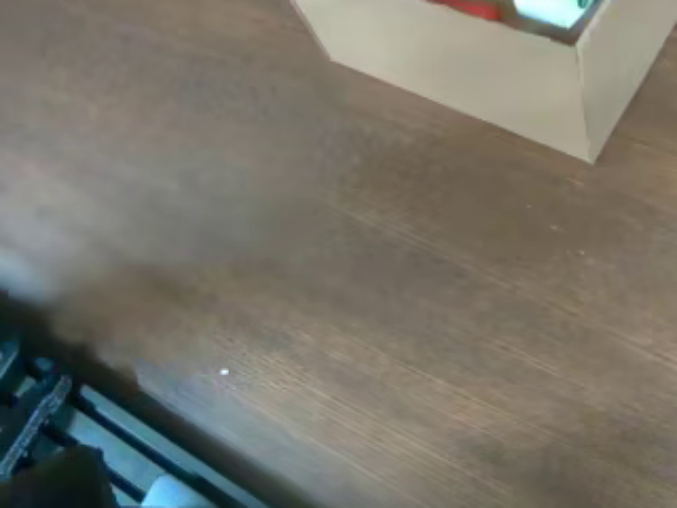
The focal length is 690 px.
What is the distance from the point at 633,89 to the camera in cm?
35.3

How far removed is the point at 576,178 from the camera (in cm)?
36.0

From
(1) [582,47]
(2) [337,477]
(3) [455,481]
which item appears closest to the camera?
(1) [582,47]

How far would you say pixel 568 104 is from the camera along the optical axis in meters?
0.313

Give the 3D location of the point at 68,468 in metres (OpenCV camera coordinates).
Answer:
(-0.033, 0.027, 0.092)

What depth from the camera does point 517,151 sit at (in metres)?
0.380

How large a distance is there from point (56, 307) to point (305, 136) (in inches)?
7.61

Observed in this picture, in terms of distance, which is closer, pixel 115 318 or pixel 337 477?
pixel 337 477

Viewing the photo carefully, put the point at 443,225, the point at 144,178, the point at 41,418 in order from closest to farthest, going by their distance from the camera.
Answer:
the point at 443,225
the point at 41,418
the point at 144,178

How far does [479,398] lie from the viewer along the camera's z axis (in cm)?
34.0

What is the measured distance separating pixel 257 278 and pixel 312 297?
0.040 m

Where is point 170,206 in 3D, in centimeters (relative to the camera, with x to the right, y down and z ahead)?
(-10.6, -3.1, 46.3)

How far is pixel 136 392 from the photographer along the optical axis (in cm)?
42.2

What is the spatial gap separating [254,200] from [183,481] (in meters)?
0.167

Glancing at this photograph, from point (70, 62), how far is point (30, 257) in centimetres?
16.1

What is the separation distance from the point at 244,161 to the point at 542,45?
0.227m

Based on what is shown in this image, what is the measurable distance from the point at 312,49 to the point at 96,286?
20.8 cm

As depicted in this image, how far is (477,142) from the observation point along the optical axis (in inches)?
15.41

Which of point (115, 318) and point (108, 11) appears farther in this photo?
point (108, 11)

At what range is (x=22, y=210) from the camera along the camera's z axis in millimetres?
515

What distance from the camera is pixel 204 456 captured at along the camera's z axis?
0.389 m

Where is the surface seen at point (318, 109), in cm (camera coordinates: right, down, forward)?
(-1.1, -9.4, 44.6)

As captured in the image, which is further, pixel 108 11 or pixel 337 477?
pixel 108 11
